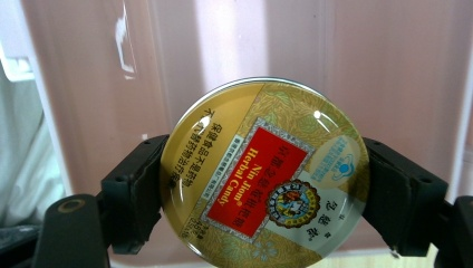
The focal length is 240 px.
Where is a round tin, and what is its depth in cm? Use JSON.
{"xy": [264, 178], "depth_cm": 6.9}
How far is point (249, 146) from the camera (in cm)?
6.7
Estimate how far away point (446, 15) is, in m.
0.200
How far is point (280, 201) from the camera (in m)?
0.070
